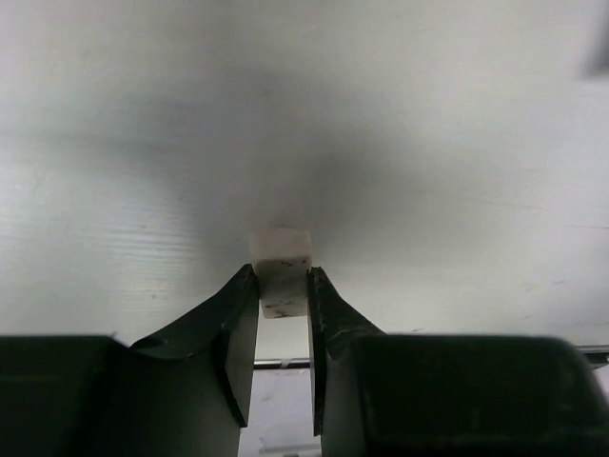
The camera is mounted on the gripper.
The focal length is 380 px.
1. Which one is closer up, the spot at pixel 101,295 or the spot at pixel 316,30? Use a full sentence.
Measured from the camera, the closer of the spot at pixel 101,295 and the spot at pixel 316,30 is the spot at pixel 316,30.
2. Quick one: depth of the spot at pixel 159,32? Use a full sentence.
In camera coordinates, the spot at pixel 159,32 has a depth of 81 mm.
3. Of the two, the spot at pixel 194,263 and the spot at pixel 488,25, which one is farther back? Use a full sentence.
From the camera's viewpoint, the farther of the spot at pixel 194,263 and the spot at pixel 488,25 is the spot at pixel 194,263.
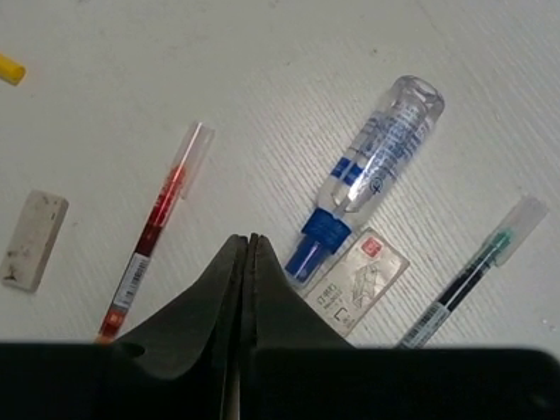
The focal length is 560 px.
4. Quick one: depth of the spot at pixel 33,146? Use a full sentence.
In camera coordinates, the spot at pixel 33,146 has a depth of 328 mm.
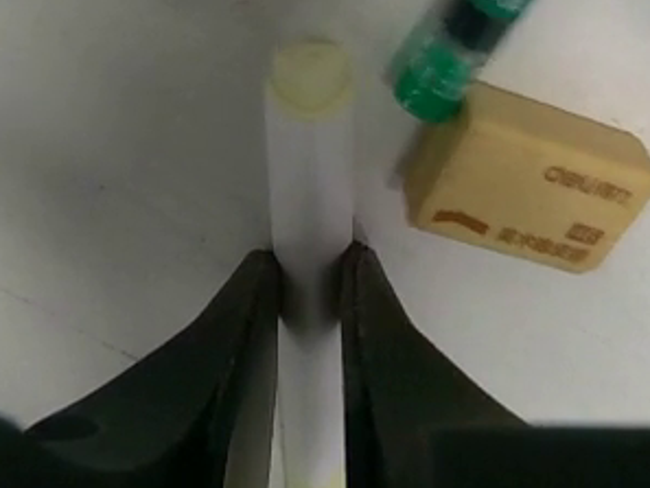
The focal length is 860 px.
5. Quick one: depth of the spot at pixel 71,149? Use a full sentence.
In camera coordinates, the spot at pixel 71,149 has a depth of 132 mm.
